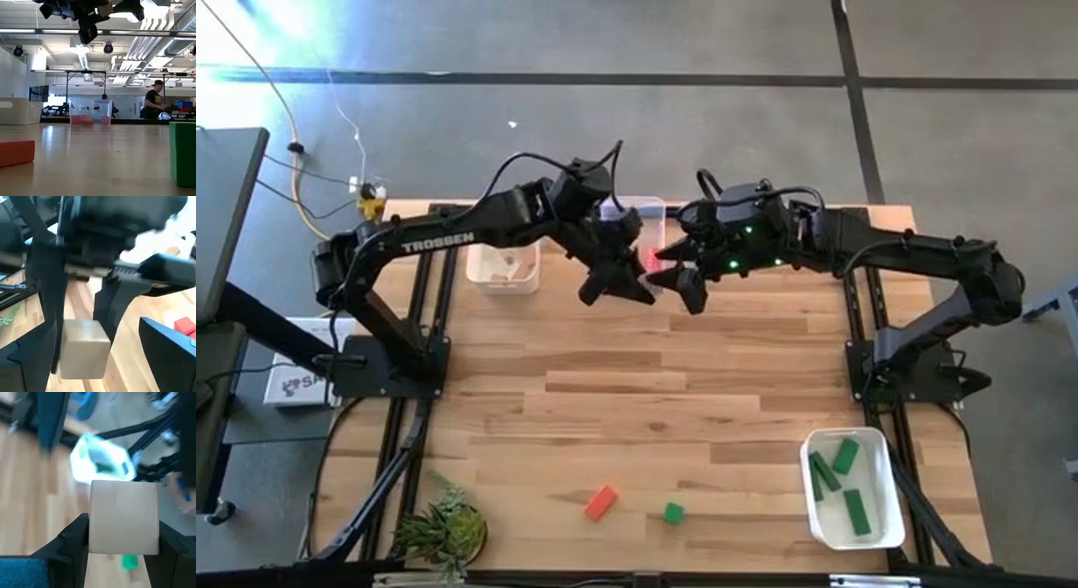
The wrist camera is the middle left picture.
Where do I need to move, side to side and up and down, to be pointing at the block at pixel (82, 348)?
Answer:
1.1 cm left and 2.3 cm down
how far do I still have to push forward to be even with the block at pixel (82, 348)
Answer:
0.6 cm
